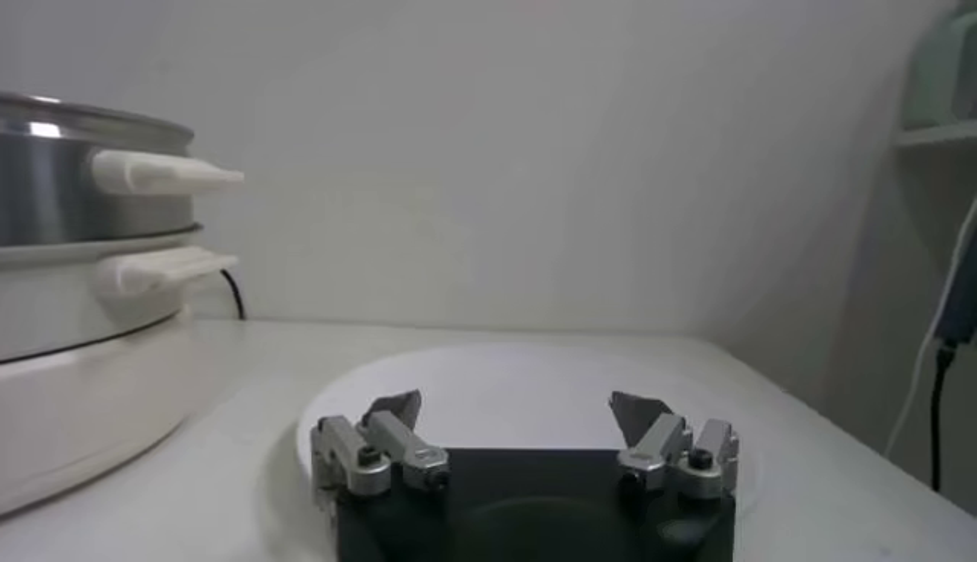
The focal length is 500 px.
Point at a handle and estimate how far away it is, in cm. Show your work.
Position in the image: (150, 174)
Opposite edges: (167, 156), (167, 194)
Size in pixels = 194 − 156 = 38 px
True size ≈ 2.2 cm
Distance = focal length × true size / size in pixels = 500 × 2.2 / 38 = 28.9 cm
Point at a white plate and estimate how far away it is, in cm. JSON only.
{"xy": [510, 394], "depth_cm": 45.9}
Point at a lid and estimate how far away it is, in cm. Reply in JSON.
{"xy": [35, 116], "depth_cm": 24.7}
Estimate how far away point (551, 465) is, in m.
0.155
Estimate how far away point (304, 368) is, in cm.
50.8
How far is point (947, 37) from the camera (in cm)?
61.5
